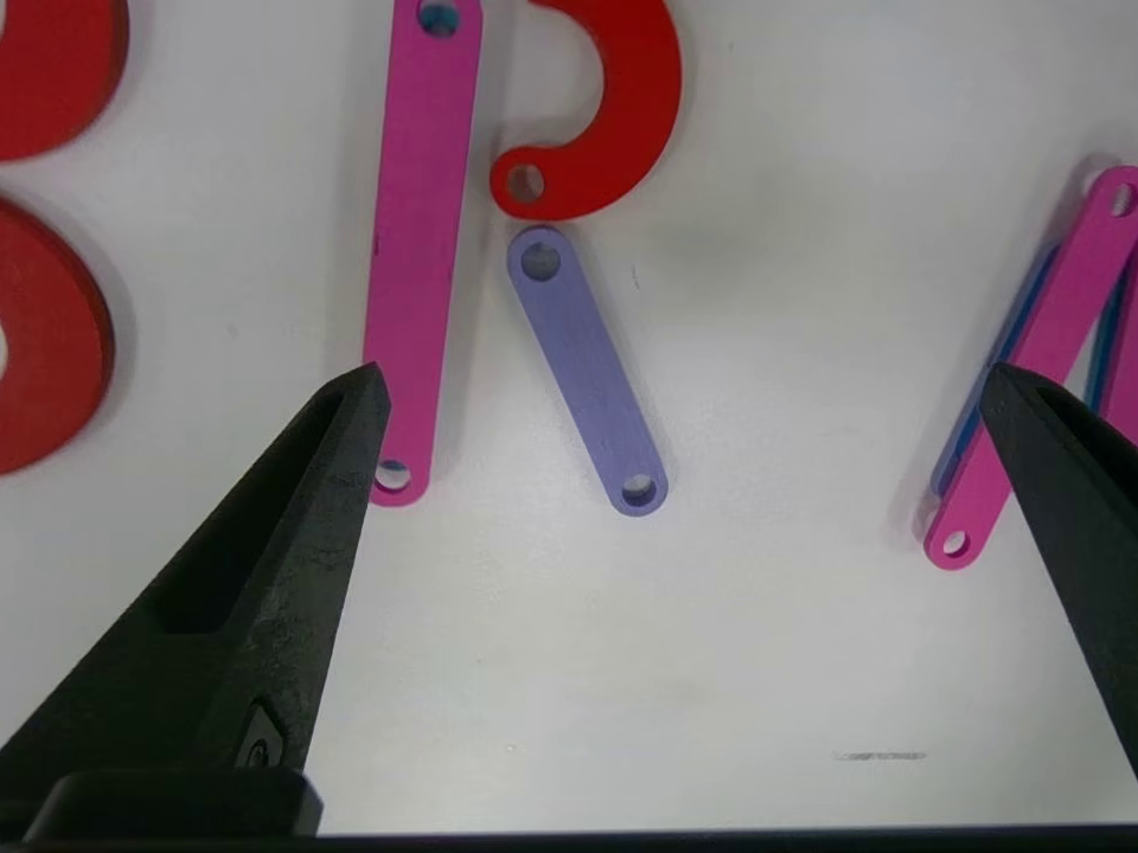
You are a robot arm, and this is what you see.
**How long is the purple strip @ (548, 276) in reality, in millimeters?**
Approximately 87 mm

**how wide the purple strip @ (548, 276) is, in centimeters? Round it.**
Approximately 2 cm

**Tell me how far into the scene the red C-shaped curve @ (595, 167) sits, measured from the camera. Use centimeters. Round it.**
Approximately 19 cm

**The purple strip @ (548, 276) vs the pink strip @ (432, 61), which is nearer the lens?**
The pink strip

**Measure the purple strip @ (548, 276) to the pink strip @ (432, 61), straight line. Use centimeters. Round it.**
Approximately 6 cm

